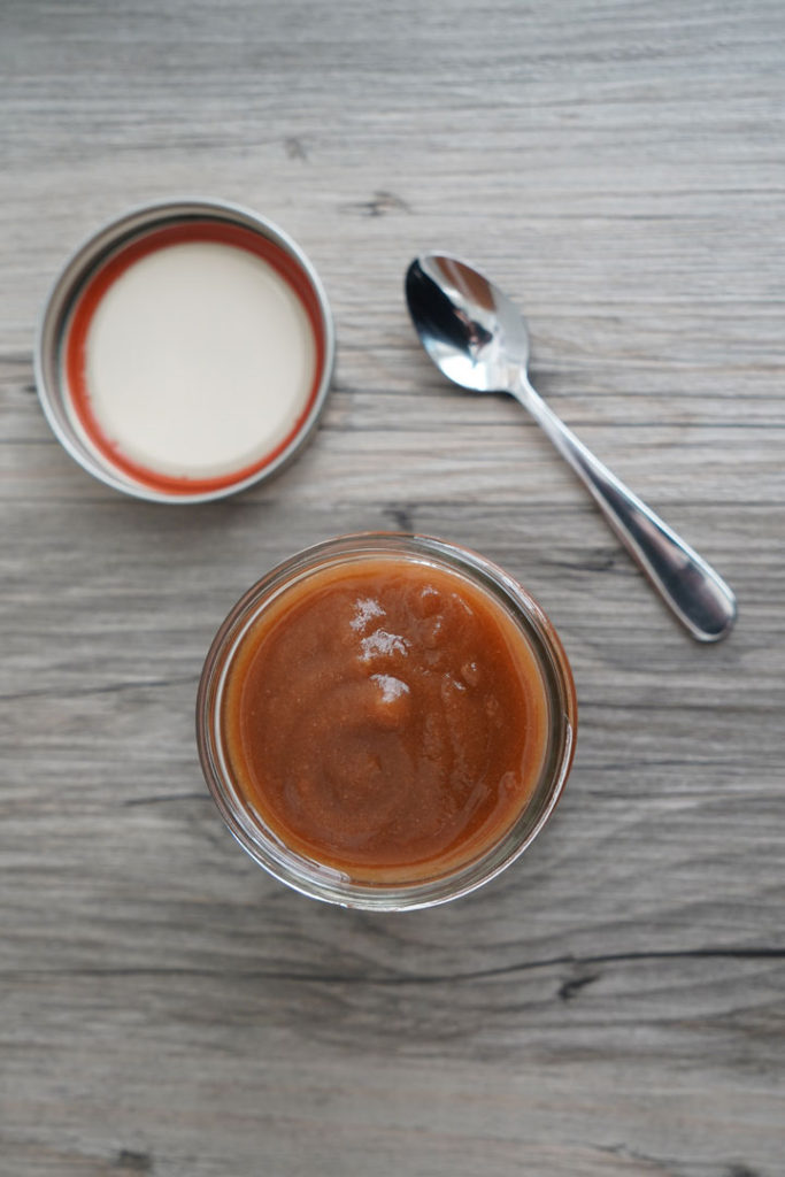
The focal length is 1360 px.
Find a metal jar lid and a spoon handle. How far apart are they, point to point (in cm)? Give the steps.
Metal jar lid: at (81, 291), depth ≈ 36.8 cm
Spoon handle: at (643, 535), depth ≈ 35.8 cm
Difference in the image plane ≈ 16.4 cm
Depth difference = 36.8 - 35.8 = 1.0 cm
Distance = √(difference in the image plane² + depth difference²) = √(16.4² + 1.0²) = 16.4 cm
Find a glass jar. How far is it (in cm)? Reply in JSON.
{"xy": [331, 876], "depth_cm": 33.1}
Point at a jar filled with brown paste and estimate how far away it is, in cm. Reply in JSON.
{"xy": [385, 722], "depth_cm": 31.4}
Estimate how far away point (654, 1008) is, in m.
0.356
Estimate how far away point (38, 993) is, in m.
0.366
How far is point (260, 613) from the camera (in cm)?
33.7
